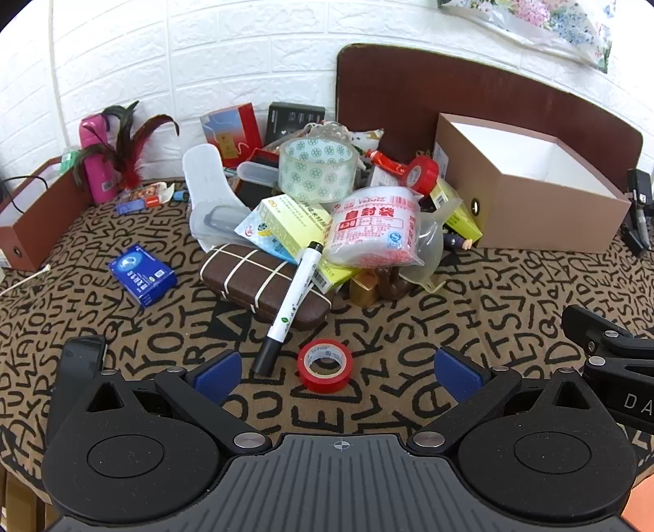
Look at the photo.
Input: The small red tape roll at (325, 364) and the empty tan box at (527, 197): which one is nearer to the camera?
1: the small red tape roll 2: the empty tan box
Output: 1: the small red tape roll
Input: Can you tell how far the marker at (292, 298) is from the camera?
1: 268 mm 2: 547 mm
Output: 1: 268 mm
Input: Range to the blue packet at (142, 274)?
1: 545 mm 2: 323 mm 3: 191 mm 4: 113 mm
Output: 2: 323 mm
Input: the depth at the red-printed bag at (373, 227)?
1: 481 mm 2: 282 mm
Output: 2: 282 mm
Input: which one is more distant the brown checked case at (262, 281) or the pink bottle at (95, 163)
1: the brown checked case 2: the pink bottle
Output: 2: the pink bottle
Input: Taking depth into account, what's the distance between point (293, 110) and the red-printed bag at (373, 227)?
1: 710 mm 2: 337 mm
Output: 2: 337 mm
